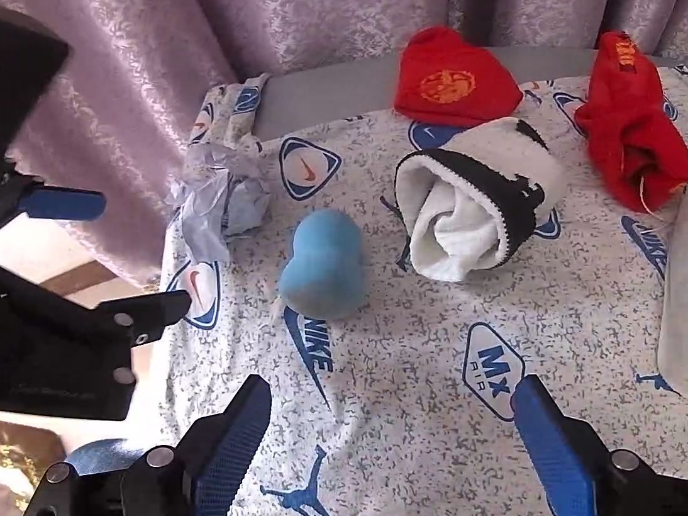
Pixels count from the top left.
the blue sponge @ (x=322, y=286) width, estimated (inches) = 1.4
length of the blue sponge @ (x=322, y=286) (inches) = 2.1
camera range to the blue sponge @ (x=322, y=286) (inches) = 6.5
